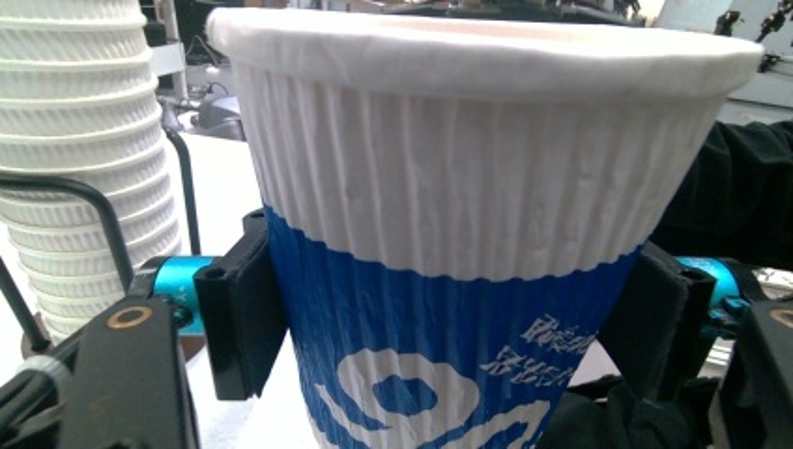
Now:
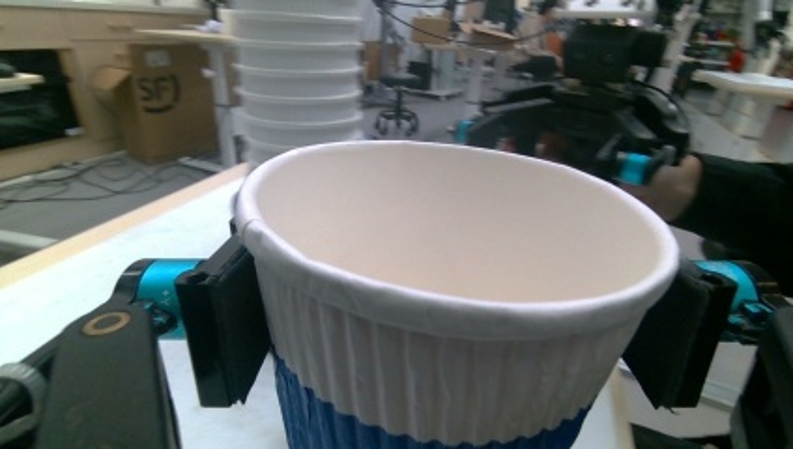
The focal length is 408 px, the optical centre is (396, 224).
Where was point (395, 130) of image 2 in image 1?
hidden
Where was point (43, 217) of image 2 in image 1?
out of view
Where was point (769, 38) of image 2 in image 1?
[627, 4]
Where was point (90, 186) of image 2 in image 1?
out of view
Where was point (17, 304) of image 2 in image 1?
out of view
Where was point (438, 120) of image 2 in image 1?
hidden
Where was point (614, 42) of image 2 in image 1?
out of view
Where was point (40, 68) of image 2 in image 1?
out of view
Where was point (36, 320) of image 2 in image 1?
out of view
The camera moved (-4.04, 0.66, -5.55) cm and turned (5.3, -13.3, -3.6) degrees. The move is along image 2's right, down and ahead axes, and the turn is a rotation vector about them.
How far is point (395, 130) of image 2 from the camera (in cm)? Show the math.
Same point in image 1: hidden, so can't triangulate
Depth ≈ 333.3 cm
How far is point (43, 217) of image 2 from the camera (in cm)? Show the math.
Same point in image 1: out of view, so can't triangulate
Depth ≈ 173.3 cm
